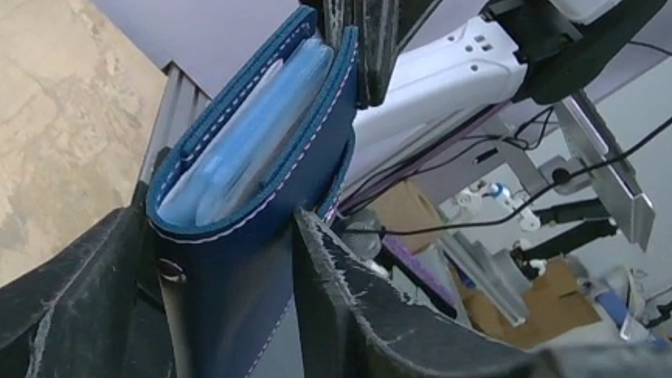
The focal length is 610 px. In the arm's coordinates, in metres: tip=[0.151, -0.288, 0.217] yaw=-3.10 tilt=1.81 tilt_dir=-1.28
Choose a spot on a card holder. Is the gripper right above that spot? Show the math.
Card holder: pixel (224, 257)
Going straight down, the gripper lands at: (212, 223)
Gap right in the picture ~ -0.003 m
Gap up in the picture ~ -0.021 m
Picture right, in the arm's axes = (cos(yaw), sin(yaw)) = (cos(-3.10), sin(-3.10)) = (-0.999, -0.042)
Picture up, in the arm's axes = (-sin(yaw), cos(yaw)) = (0.042, -0.999)
Move = gap right * picture right + gap up * picture up = -0.003 * (-0.999, -0.042) + (-0.021) * (0.042, -0.999) = (0.002, 0.021) m
Target = tip + move = (0.151, -0.288) + (0.002, 0.021) = (0.153, -0.267) m
Length of the move = sqrt(0.002**2 + 0.021**2) = 0.021 m
Lined up (within 0.02 m)? 0.021 >= 0.02, so no
